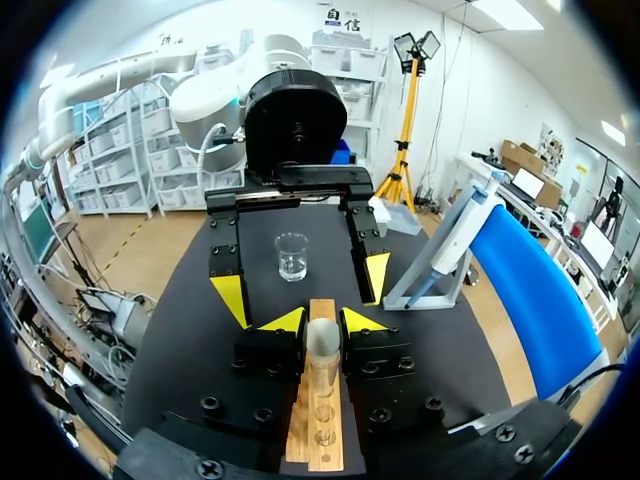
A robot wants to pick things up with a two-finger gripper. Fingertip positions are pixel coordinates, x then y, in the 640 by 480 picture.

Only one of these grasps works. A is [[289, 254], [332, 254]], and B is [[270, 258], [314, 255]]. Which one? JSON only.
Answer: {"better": "B", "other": "finger_hits_object"}

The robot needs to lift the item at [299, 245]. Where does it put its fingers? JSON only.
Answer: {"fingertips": [[271, 255], [312, 253]]}

